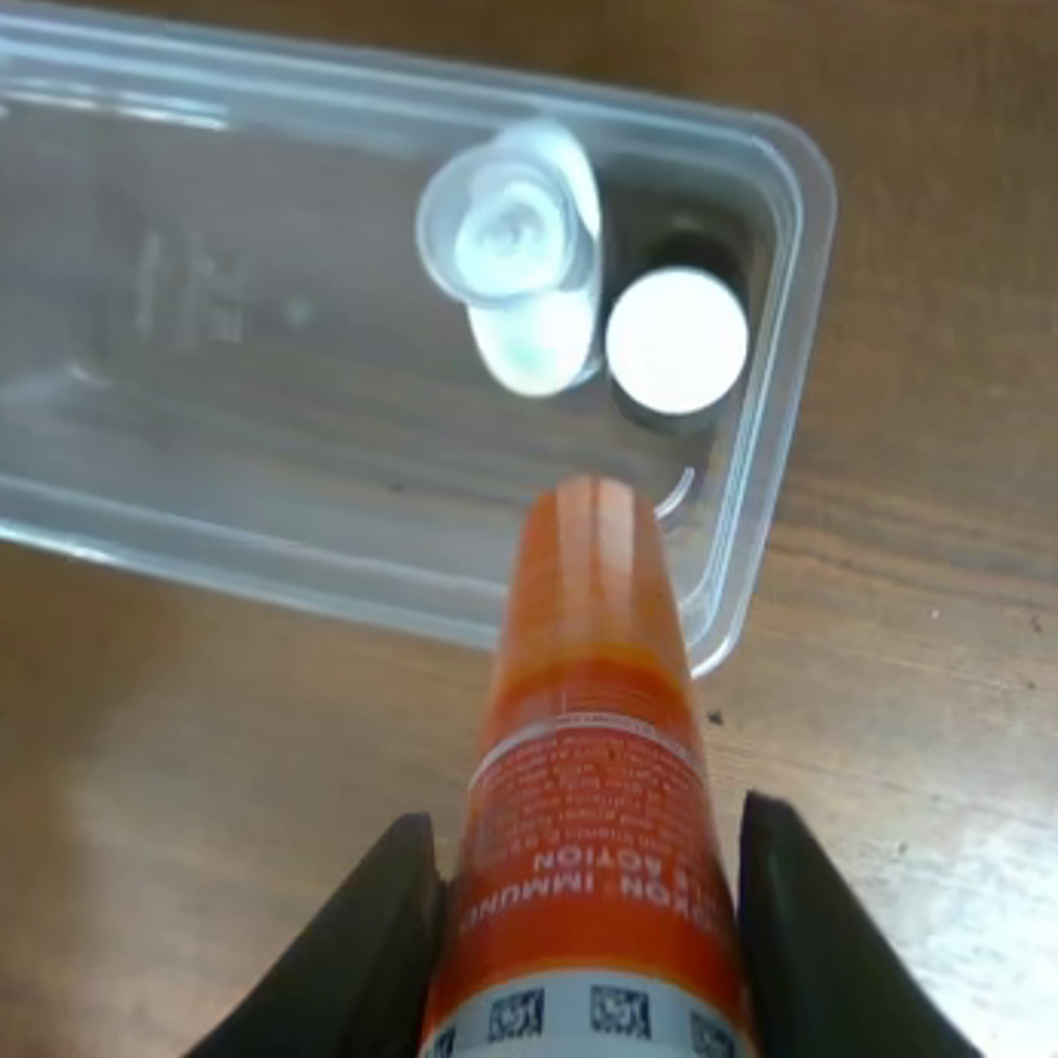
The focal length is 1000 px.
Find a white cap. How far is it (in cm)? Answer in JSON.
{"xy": [677, 337], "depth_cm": 21.5}
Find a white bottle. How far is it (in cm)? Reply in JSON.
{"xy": [518, 249], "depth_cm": 18.4}
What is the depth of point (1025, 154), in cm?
29.4
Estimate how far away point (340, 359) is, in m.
0.342
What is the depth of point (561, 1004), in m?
0.068
